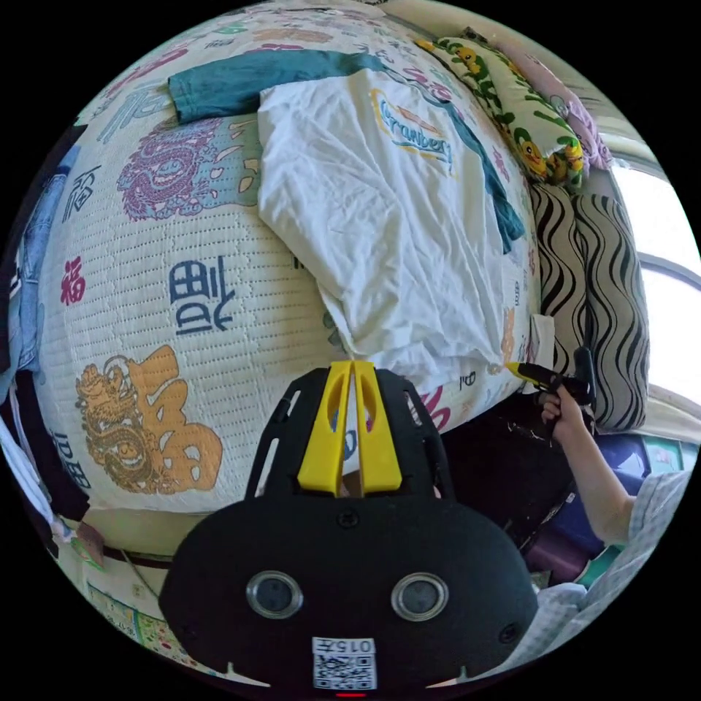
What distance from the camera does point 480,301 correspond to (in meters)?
0.296

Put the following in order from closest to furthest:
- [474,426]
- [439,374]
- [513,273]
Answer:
[439,374] → [513,273] → [474,426]

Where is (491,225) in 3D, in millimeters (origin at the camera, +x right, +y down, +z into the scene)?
(250, -237, 275)

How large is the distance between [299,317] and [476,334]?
26.8 centimetres

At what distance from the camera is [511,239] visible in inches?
13.05

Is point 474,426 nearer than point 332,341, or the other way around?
point 332,341

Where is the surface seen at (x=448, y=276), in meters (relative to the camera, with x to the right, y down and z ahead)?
(0.132, -0.111, 0.253)

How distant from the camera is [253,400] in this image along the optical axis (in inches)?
7.09

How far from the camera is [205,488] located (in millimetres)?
163

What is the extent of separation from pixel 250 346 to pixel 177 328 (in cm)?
7.0

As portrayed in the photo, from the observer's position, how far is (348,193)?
0.171 meters

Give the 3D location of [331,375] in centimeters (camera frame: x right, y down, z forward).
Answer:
(-1.1, 1.0, 10.6)

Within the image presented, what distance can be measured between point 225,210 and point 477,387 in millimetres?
484

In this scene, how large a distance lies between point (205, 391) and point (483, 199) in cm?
47.2

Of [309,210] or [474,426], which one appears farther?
[474,426]

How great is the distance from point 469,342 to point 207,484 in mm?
397

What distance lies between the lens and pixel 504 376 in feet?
1.488

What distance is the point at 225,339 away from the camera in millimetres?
159

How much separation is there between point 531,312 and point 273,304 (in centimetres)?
76.4

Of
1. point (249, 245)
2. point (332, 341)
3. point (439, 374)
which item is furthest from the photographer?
point (439, 374)

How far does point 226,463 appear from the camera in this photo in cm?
17.4

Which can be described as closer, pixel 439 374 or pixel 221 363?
pixel 221 363

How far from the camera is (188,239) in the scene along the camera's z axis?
0.404ft
